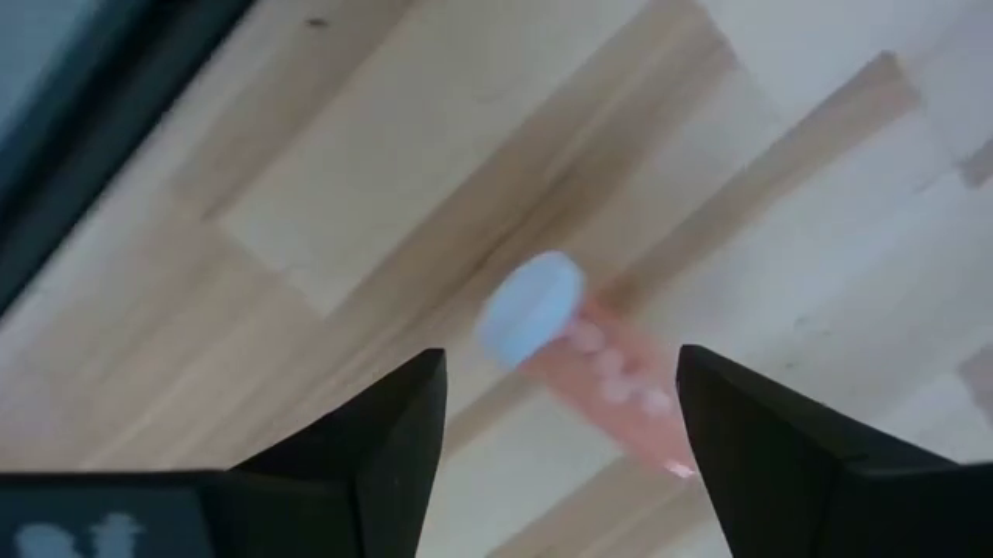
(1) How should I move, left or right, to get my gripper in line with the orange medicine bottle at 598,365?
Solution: right
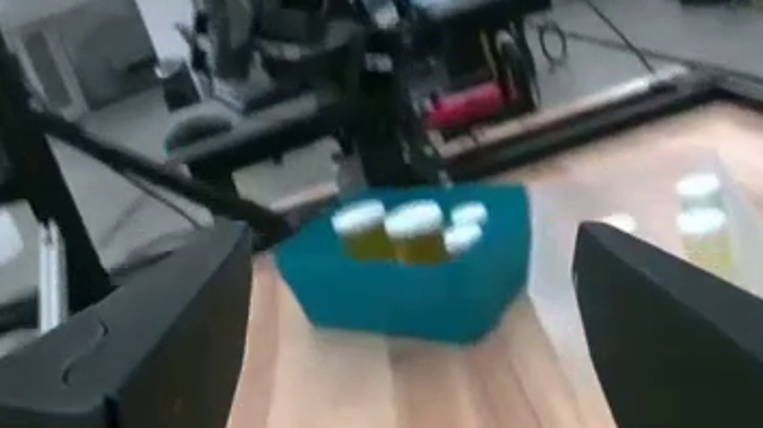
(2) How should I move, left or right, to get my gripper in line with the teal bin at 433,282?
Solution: right
